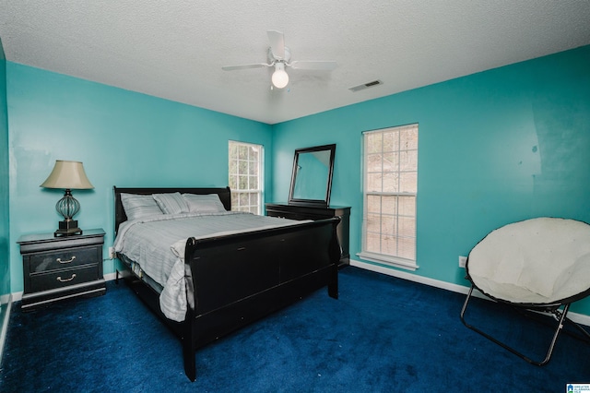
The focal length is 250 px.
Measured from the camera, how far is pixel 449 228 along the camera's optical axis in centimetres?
306

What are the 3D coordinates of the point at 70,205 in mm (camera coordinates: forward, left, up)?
(2855, 2518, -98)

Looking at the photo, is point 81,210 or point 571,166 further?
point 81,210

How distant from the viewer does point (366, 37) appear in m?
2.14

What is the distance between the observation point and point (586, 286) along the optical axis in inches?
67.7

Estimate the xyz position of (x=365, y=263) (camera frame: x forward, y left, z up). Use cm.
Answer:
(383, -106, -101)

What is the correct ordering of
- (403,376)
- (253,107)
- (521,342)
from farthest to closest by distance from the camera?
(253,107), (521,342), (403,376)

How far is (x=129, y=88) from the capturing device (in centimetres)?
330

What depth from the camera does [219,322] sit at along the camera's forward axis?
5.96 feet

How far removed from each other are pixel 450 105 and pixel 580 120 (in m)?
1.10

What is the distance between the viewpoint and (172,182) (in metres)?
3.84

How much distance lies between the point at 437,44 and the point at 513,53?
0.81 m

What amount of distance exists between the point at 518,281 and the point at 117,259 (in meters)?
4.40

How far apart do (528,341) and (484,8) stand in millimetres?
2556

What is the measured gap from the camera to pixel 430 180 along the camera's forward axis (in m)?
3.21

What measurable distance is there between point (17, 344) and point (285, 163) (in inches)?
158

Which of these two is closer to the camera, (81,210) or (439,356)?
(439,356)

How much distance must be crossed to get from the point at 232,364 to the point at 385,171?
9.86 ft

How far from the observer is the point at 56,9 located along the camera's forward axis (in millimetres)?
1824

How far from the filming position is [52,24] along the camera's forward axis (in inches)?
78.5

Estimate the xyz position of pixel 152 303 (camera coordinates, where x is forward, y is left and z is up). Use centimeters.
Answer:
(218, 122, -91)

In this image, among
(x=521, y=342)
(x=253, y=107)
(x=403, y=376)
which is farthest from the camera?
(x=253, y=107)
